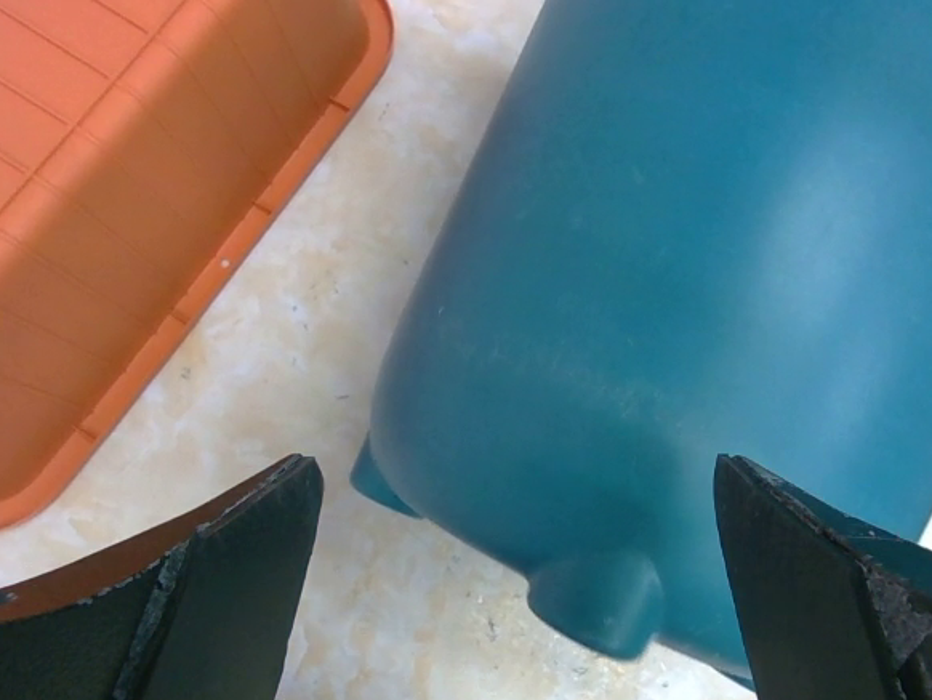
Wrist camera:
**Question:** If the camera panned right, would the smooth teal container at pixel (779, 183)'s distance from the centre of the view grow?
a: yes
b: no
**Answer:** b

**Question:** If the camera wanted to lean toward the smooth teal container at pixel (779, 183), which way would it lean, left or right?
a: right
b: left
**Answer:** a

